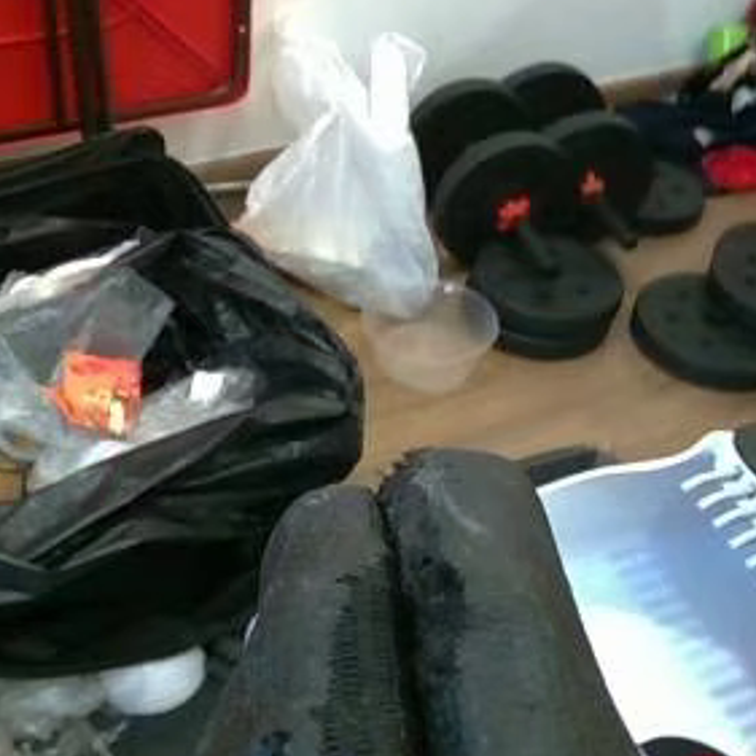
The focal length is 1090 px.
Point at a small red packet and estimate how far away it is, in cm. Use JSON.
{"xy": [95, 394], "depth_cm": 100.7}
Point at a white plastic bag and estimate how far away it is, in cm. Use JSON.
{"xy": [334, 205], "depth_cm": 138.3}
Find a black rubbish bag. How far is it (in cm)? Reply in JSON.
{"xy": [127, 560], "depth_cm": 83.2}
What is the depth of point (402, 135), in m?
1.349
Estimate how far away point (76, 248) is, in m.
1.060
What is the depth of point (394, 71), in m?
1.362
